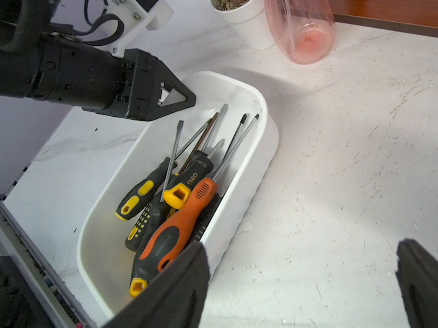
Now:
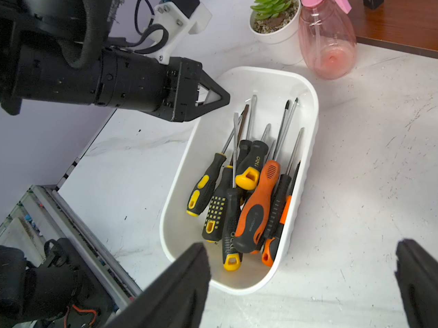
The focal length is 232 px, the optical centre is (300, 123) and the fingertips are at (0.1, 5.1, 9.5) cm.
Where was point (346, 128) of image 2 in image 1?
[323, 117]
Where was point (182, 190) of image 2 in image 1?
[117, 195]
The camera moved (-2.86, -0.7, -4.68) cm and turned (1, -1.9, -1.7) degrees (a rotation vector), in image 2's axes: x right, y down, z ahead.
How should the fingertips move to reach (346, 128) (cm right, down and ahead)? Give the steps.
Match in image 1: (323, 117)
Lens distortion: small
With the camera's turn undone = (323, 117) rotated by (-1, 1.9, 1.7) degrees = (331, 122)
Parallax in x = 331 - 346 = -15 px
Pixels from centre = 331 - 300 = 31 px
Depth = (focal length * move right - pixels from centre * move ahead) / parallax = (232 * (-2.86) - 31 * (-4.68)) / (-15) = (-663.52 - (-145.08)) / (-15) = -518.44 / (-15) = 34.6 cm
Right of the camera = (x - centre x) * depth / focal length = (346 - 300) * 34.6 / 232 = 6.9 cm
Down from the camera = (y - centre y) * depth / focal length = (128 - 123) * 34.6 / 232 = 0.7 cm
Offset = (right, down, depth) - fingertips = (6.9, 0.7, 34.6) - (0.1, 5.1, 9.5) = (6.8, -4.4, 25.1) cm
Between the fingers? no
